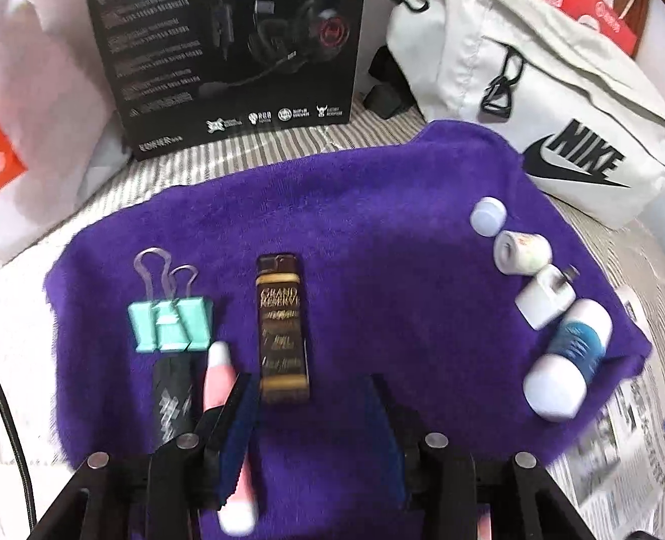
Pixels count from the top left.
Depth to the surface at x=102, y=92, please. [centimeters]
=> The surface at x=102, y=92 sits about 17.0 centimeters away.
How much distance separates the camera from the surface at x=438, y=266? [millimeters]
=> About 185 millimeters.
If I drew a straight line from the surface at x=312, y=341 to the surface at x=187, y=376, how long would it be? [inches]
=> 2.5 inches or so.
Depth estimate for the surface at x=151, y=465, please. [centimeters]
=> 5.5 centimeters from the camera.
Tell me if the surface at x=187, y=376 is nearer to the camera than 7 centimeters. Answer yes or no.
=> no
